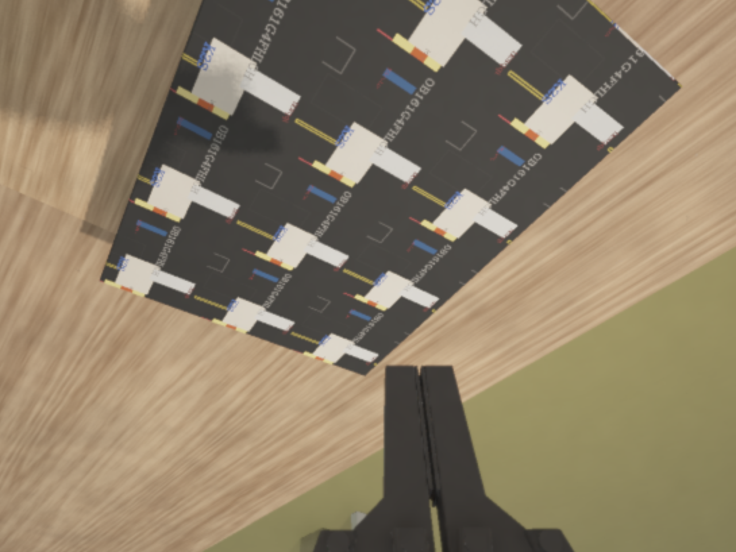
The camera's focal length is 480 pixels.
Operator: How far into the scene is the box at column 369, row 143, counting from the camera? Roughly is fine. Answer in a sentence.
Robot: That's 20 cm.
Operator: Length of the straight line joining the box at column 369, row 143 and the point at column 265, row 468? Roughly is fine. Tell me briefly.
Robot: Somewhere around 40 cm.
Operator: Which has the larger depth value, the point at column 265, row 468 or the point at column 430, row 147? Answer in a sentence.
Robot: The point at column 265, row 468 lies farther out.
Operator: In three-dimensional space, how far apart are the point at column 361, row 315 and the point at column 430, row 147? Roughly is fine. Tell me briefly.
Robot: Around 11 cm, point to point.
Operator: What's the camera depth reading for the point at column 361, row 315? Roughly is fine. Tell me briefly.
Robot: Roughly 27 cm.
